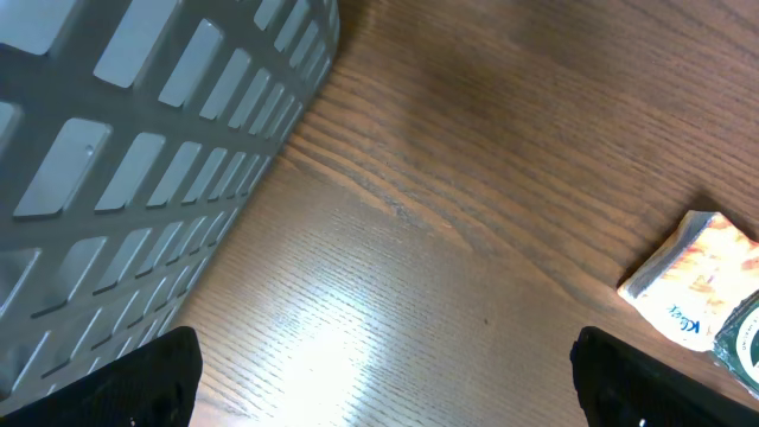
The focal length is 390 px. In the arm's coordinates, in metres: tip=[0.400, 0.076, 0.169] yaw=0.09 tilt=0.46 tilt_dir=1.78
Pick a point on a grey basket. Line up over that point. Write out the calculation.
Grey basket: at (159, 88)
Where the gripper would land: (395, 261)
Error right in the image ≈ -0.068 m
Error up in the image ≈ 0.071 m
Image right, in the arm's axes = (cos(yaw), sin(yaw)) = (cos(0.09), sin(0.09)) = (0.996, 0.090)
Image up, in the arm's axes = (-sin(yaw), cos(yaw)) = (-0.090, 0.996)
Move = error right × image right + error up × image up = -0.068 × (0.996, 0.090) + 0.071 × (-0.090, 0.996) = (-0.074, 0.065) m
Goal = tip + move = (0.400, 0.076) + (-0.074, 0.065) = (0.326, 0.141) m
Length of the move = √((-0.074)² + 0.065²) = 0.098 m
Lined up before the move (within 0.02 m)? 0.098 ≥ 0.02, so no
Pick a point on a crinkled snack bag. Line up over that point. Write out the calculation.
Crinkled snack bag: at (696, 279)
Where the gripper would land: (395, 261)
Error right in the image ≈ 0.184 m
Error up in the image ≈ -0.005 m
Image right, in the arm's axes = (cos(yaw), sin(yaw)) = (cos(0.09), sin(0.09)) = (0.996, 0.090)
Image up, in the arm's axes = (-sin(yaw), cos(yaw)) = (-0.090, 0.996)
Move = error right × image right + error up × image up = 0.184 × (0.996, 0.090) + (-0.005) × (-0.090, 0.996) = (0.184, 0.012) m
Goal = tip + move = (0.400, 0.076) + (0.184, 0.012) = (0.584, 0.088) m
Length of the move = √(0.184² + 0.012²) = 0.184 m
Lined up before the move (within 0.02 m)? 0.184 ≥ 0.02, so no
